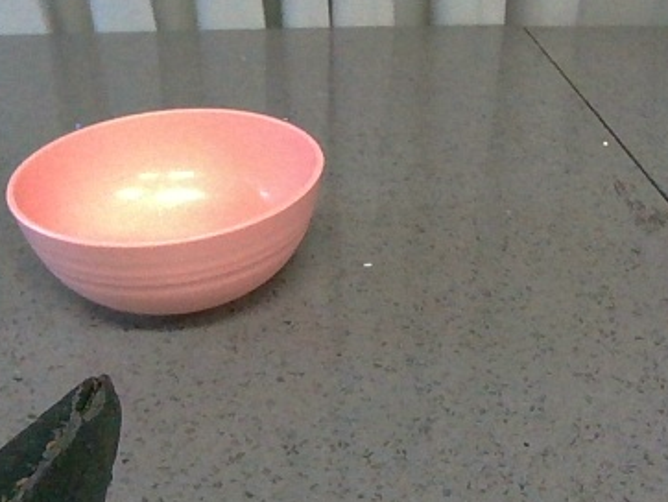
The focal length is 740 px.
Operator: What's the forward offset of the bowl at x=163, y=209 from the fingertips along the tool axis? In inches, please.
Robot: The bowl at x=163, y=209: 10.4in.
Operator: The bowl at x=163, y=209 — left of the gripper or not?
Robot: Yes.
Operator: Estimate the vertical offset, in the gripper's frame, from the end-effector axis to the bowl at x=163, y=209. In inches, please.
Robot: It's 4.6in down in the gripper's frame.
